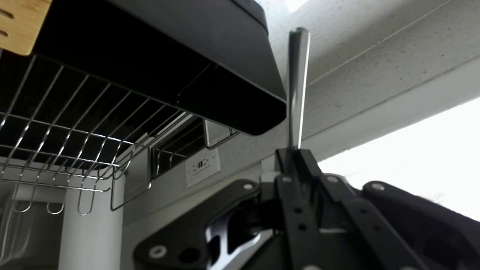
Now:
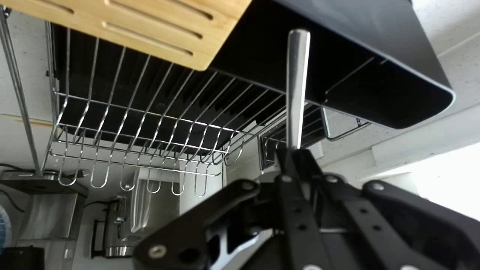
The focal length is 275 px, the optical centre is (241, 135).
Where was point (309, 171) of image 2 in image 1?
on the gripper
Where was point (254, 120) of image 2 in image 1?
[145, 131]
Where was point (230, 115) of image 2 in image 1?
[115, 123]
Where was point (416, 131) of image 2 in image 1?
hidden
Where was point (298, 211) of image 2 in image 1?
on the gripper
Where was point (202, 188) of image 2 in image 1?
[88, 205]
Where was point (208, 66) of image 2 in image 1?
[33, 52]
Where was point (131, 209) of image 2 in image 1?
[0, 237]
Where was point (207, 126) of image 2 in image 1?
[88, 134]
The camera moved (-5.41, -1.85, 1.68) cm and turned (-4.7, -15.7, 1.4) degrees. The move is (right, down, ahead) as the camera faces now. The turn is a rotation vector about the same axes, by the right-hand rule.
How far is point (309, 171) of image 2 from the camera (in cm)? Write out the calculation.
Same point in image 1: it moves with the camera, so can't triangulate
Estimated depth ~ 13.9 cm
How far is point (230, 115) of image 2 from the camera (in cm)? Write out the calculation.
Same point in image 1: (115, 123)
Lens distortion: small
Corrected for the turn = (115, 123) rotated by (4.7, 15.7, -1.4) degrees = (197, 104)
Disparity in x = 197 - 230 = -33 px
Pixels from centre = 197 - 241 = -44 px
Depth = (focal length * move right - pixels from centre * move ahead) / disparity = (275 * (-5.41) - (-44) * 1.68) / (-33) = (-1487.75 - (-73.92)) / (-33) = -1413.83 / (-33) = 42.8 cm
